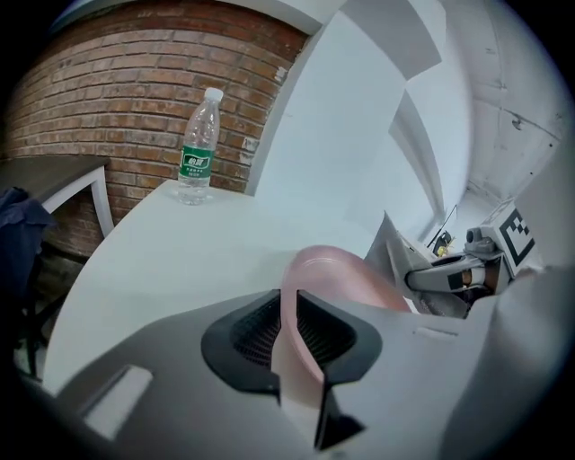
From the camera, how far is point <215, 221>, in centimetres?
24.1
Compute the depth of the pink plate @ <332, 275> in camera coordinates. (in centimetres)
23.2
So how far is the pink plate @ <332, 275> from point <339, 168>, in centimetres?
38.8
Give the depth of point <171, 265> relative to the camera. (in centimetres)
13.4
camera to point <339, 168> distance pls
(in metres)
0.454
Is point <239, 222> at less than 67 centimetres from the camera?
yes
